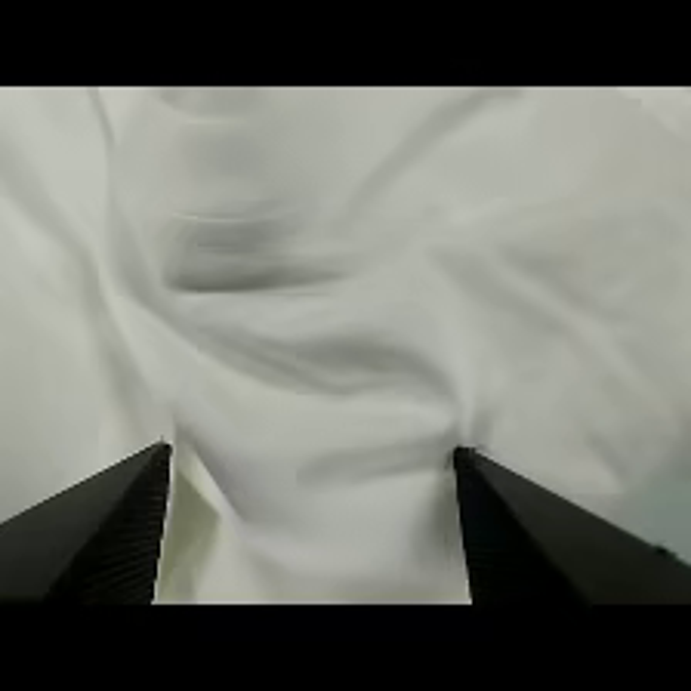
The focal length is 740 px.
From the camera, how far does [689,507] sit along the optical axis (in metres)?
0.227
